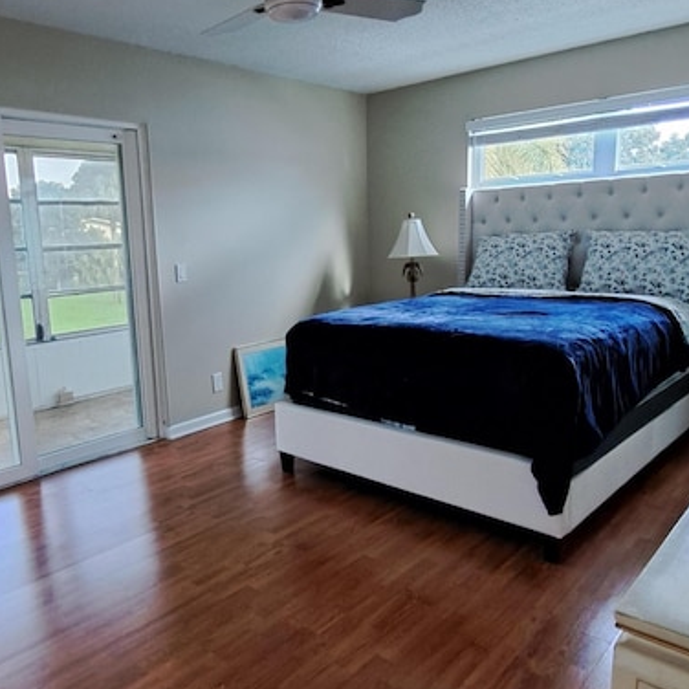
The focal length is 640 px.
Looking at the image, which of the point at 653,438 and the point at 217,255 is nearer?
the point at 653,438

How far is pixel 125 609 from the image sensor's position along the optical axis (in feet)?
7.13

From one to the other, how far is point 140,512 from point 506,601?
1.69 meters

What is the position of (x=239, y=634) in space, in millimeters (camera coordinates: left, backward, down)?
(355, -2052, 961)

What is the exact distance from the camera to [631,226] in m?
4.19

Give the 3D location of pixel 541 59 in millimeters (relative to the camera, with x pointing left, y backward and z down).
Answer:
(-1280, -4469, -1894)

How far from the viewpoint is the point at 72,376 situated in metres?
4.23

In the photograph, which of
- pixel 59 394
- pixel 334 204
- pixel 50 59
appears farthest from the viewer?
pixel 334 204

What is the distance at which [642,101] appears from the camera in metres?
4.13

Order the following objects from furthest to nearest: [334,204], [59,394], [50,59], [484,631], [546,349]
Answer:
[334,204] → [59,394] → [50,59] → [546,349] → [484,631]

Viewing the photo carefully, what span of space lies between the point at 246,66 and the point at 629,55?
239 cm

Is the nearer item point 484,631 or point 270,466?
point 484,631

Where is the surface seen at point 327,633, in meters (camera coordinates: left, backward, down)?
(0.07, -2.08, 0.95)

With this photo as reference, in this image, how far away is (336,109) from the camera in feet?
16.8

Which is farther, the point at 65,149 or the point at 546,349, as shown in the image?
the point at 65,149

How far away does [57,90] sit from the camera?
10.8ft

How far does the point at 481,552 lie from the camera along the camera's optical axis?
2.65 metres

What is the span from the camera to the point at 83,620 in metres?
2.10

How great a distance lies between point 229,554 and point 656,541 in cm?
175

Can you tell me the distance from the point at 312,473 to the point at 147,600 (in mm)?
1357

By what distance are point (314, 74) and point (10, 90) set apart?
7.19 feet

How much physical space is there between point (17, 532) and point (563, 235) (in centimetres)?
364

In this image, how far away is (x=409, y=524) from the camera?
2.87 meters
